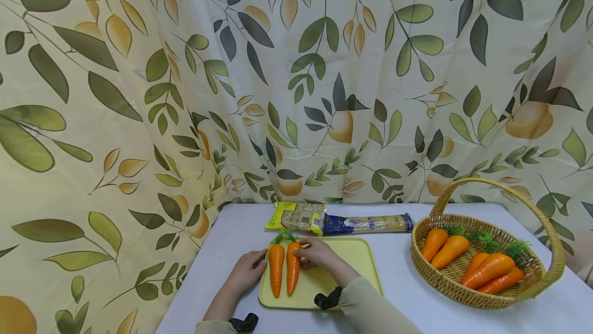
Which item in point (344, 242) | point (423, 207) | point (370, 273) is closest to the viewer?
point (370, 273)

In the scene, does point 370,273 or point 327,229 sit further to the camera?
point 327,229

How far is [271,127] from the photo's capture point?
0.703 meters

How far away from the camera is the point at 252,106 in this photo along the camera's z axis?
0.687 m

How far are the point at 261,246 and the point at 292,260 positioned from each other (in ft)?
0.497

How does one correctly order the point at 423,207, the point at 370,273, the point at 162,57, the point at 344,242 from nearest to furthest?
the point at 162,57 < the point at 370,273 < the point at 344,242 < the point at 423,207

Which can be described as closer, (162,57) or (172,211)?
(162,57)

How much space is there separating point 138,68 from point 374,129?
60.8cm

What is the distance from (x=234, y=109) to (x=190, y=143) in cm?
16.6

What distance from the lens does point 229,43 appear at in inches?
23.17

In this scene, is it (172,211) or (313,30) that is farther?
(172,211)

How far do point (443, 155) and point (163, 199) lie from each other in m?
0.827

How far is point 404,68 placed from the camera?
1.826ft

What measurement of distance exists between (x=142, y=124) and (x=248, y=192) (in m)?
0.507

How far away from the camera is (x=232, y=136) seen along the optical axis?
71.3cm

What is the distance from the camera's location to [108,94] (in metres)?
0.405

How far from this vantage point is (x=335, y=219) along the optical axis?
2.373 feet

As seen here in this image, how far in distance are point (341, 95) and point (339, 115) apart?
6.2 cm

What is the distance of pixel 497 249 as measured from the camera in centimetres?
57.7

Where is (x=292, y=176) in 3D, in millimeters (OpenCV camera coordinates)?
(18, 34, 771)

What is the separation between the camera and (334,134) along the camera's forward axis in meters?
0.688

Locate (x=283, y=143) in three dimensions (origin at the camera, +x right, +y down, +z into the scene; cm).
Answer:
(-1.2, -8.6, 71.3)

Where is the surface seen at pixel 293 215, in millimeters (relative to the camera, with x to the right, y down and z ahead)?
(23, 179, 749)
